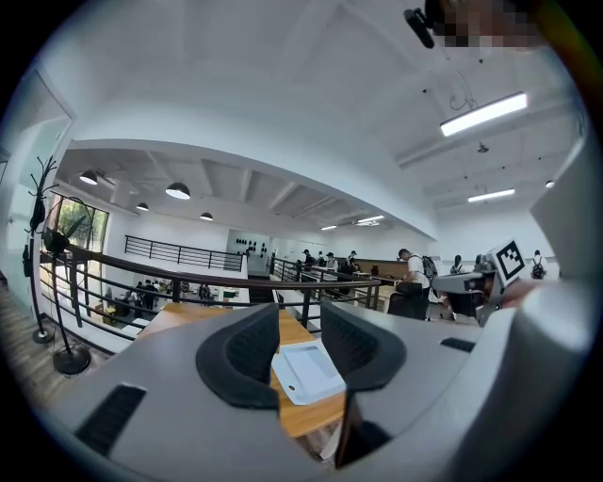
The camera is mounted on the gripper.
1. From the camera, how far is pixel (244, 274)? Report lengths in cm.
Around 570.9 centimeters
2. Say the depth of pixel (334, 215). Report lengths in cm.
Around 651.4 centimeters
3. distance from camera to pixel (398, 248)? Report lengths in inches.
Around 198.1 inches
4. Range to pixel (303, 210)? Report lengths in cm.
Around 650.6 centimeters
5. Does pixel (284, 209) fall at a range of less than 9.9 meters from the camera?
Yes
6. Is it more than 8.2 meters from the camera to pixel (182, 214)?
No
